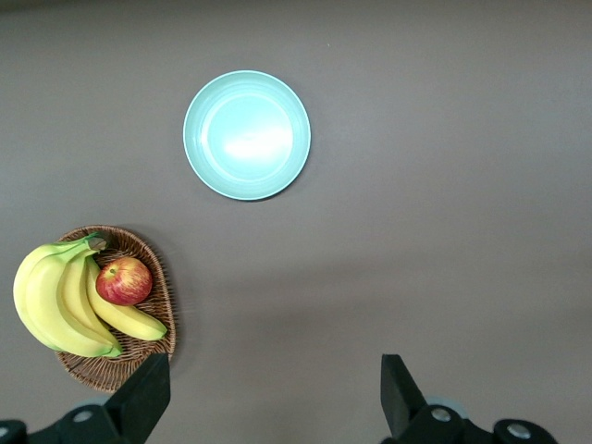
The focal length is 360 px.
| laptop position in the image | not found |
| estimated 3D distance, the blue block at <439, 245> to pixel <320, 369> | not in frame |
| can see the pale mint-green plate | yes |
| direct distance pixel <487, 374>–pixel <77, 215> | 743 mm |
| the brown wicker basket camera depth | 565 mm |
